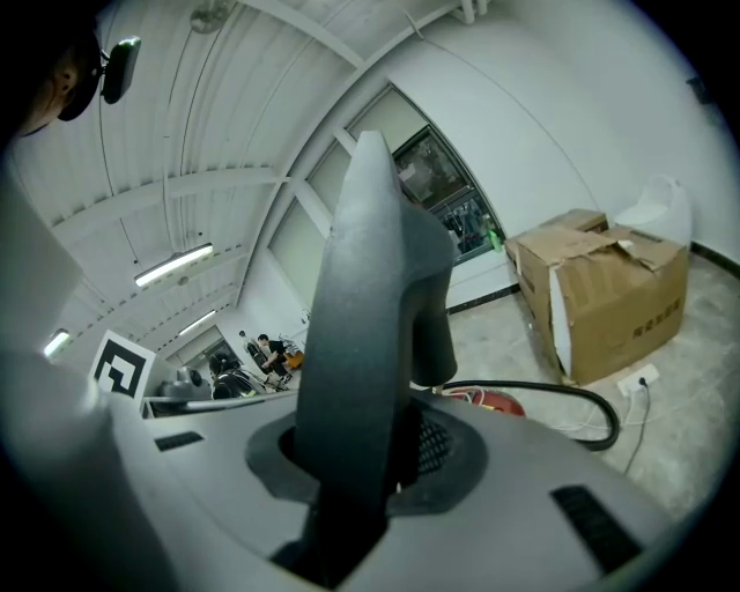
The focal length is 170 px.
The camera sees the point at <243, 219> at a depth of 243.9 cm.
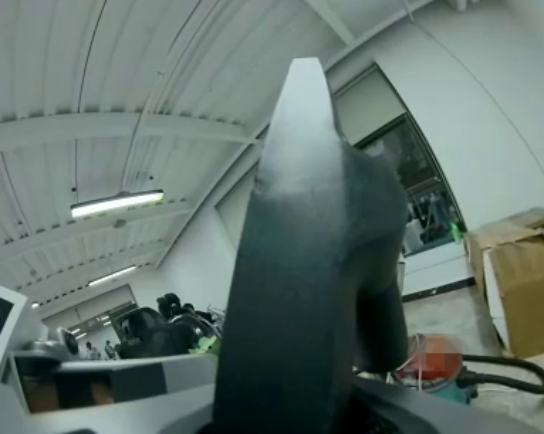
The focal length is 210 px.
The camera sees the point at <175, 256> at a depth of 536.7 cm.
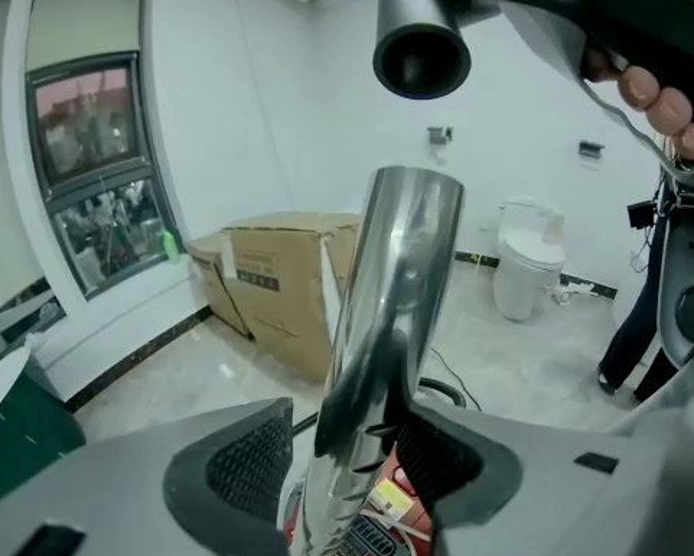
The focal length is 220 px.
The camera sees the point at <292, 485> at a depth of 51.9 cm.
